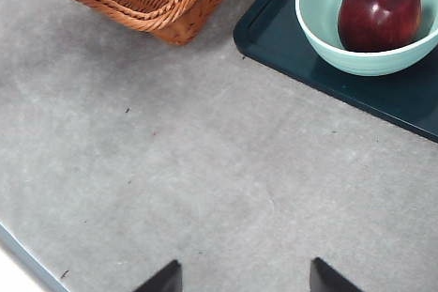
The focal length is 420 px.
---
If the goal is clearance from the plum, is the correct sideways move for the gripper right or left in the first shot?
left
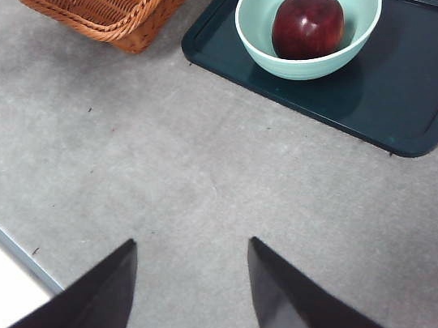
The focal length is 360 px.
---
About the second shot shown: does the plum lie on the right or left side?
right
